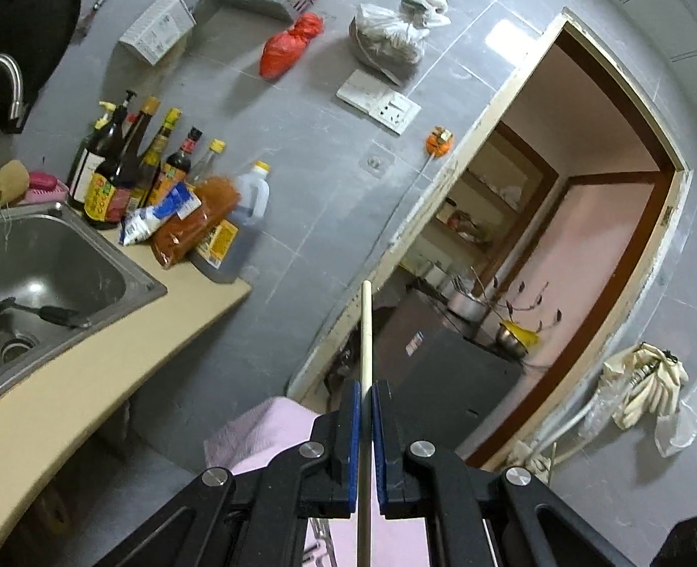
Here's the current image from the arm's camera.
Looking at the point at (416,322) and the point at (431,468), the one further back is the point at (416,322).
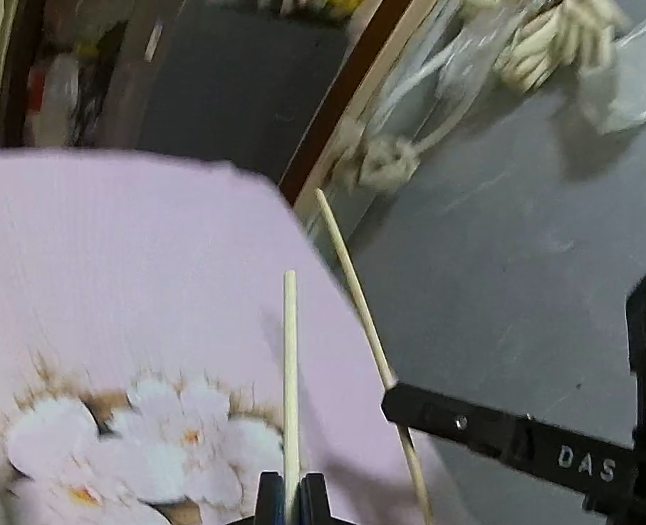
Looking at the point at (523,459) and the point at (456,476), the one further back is the point at (456,476).
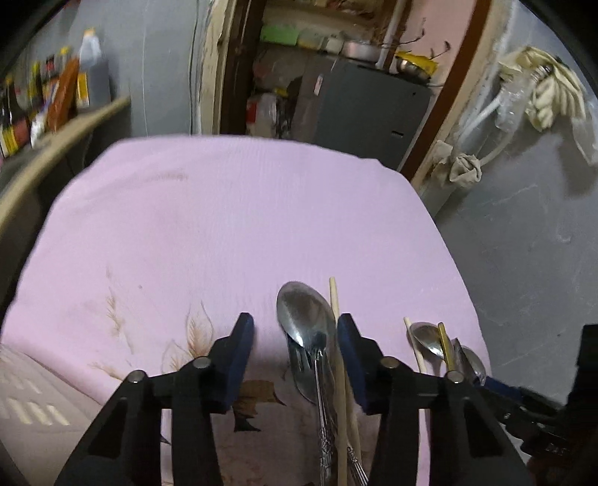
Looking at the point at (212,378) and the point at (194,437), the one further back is the point at (212,378).
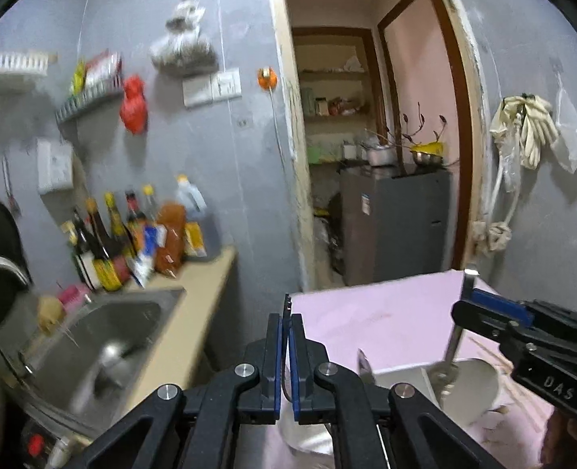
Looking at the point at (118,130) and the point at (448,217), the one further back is the point at (448,217).
